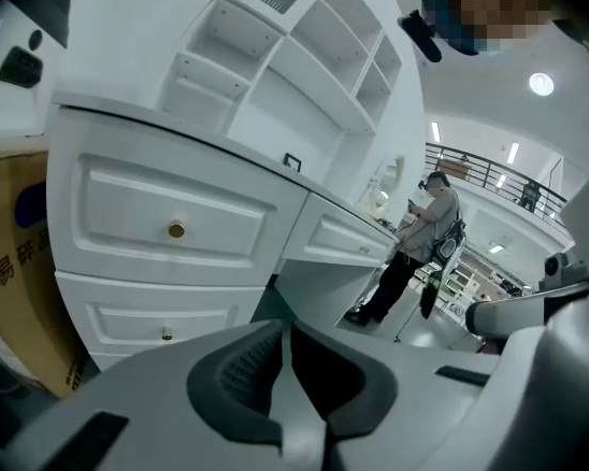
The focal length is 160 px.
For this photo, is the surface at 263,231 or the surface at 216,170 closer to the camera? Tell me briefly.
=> the surface at 216,170
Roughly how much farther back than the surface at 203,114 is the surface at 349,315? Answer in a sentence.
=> It's 73.0cm deeper.
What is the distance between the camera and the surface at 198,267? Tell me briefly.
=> Close to 23.5cm.
